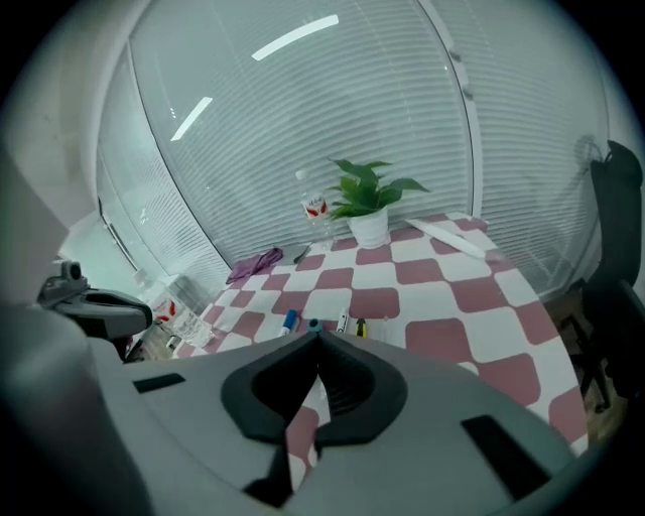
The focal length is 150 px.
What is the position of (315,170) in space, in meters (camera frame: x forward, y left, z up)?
(0.424, 0.017, 0.260)

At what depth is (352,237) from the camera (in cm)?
46.4

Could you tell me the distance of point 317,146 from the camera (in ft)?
1.25

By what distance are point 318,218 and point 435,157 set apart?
375 millimetres

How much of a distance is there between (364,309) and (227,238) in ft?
2.35

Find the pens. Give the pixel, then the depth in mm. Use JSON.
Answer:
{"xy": [343, 321], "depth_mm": 231}

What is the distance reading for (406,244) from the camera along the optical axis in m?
0.34

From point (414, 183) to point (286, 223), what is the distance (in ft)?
1.44

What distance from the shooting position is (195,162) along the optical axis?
463mm

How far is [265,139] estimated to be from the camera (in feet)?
1.27

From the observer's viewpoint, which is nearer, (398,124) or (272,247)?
(398,124)

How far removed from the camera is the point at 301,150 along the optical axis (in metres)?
0.39

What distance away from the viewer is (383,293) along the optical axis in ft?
0.84

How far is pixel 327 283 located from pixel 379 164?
300mm

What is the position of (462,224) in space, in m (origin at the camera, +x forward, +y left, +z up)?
(0.308, -0.367, 0.084)

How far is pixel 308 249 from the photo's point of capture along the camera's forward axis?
50.2 cm

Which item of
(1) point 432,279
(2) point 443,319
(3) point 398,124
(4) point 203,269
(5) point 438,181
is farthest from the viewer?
(4) point 203,269

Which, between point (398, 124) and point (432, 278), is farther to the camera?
point (398, 124)
